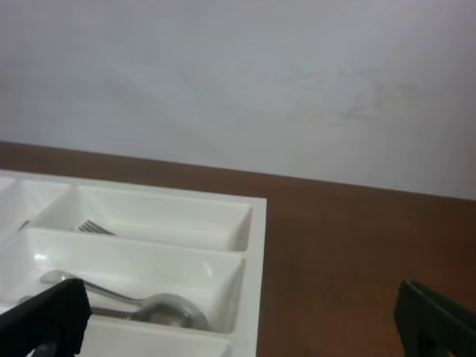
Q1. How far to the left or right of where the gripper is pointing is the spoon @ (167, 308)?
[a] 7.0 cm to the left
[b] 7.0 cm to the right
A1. [a] 7.0 cm to the left

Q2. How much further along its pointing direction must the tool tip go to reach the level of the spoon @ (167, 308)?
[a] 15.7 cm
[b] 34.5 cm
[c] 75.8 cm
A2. [a] 15.7 cm

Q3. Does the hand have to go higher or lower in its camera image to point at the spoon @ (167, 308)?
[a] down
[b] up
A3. [a] down

